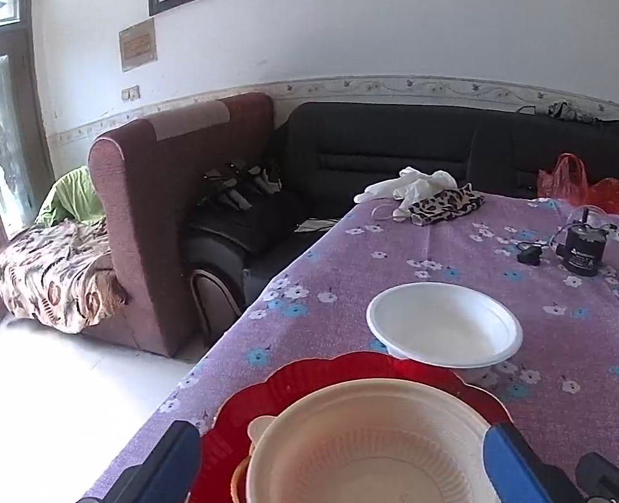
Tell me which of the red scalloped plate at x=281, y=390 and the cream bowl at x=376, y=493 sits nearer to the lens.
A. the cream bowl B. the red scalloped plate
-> A.
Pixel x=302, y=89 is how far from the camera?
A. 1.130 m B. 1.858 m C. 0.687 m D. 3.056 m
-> B.
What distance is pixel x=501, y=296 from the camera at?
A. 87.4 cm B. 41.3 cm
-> B.
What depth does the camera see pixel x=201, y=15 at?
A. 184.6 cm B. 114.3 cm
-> A.
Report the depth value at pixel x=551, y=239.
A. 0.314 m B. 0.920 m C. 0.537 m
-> C.
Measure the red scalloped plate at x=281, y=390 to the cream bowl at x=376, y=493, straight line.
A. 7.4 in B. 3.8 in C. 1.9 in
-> B.
